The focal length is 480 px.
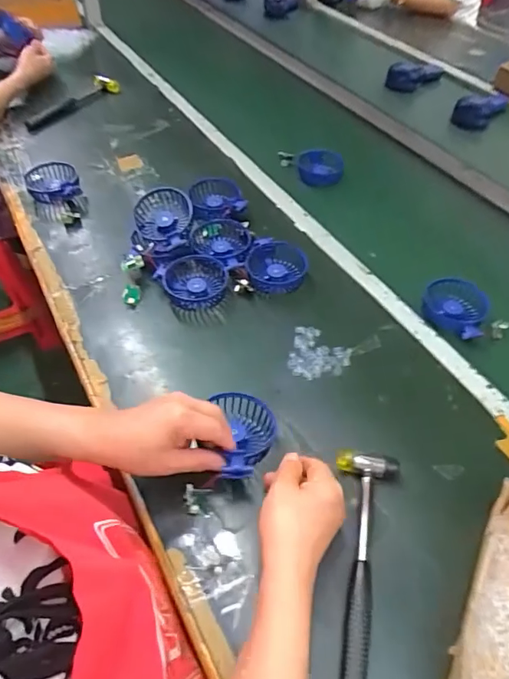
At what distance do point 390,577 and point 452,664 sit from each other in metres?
0.081

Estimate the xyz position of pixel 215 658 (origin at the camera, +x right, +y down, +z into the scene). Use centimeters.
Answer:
(-3.4, 27.2, 40.6)

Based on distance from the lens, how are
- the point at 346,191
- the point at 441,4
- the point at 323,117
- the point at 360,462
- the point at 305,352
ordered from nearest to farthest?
the point at 360,462
the point at 305,352
the point at 346,191
the point at 323,117
the point at 441,4

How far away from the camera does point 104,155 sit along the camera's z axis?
0.845m

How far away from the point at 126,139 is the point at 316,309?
0.527 metres

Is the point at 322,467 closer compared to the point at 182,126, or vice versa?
the point at 322,467

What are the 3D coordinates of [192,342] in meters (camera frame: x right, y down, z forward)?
(-0.081, 0.005, 0.626)

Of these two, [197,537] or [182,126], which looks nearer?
[197,537]

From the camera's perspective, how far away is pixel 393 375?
0.594 meters

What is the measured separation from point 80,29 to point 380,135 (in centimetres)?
70.0

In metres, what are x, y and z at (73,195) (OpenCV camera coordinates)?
(-0.286, -0.226, 0.750)

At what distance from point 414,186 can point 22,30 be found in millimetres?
779

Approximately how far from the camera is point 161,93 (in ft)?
3.152

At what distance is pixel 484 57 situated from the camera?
139.0 centimetres

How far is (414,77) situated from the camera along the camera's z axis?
1.212 meters

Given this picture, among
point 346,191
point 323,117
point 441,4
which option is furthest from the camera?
point 441,4

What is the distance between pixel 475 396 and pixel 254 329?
0.286m

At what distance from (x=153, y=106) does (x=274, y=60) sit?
1.340ft

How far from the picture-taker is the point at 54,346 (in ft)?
4.248

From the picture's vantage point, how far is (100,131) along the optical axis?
0.891 meters

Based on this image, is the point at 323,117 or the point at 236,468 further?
the point at 323,117

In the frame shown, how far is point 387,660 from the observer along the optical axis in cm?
41.8

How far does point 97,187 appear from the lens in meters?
0.789
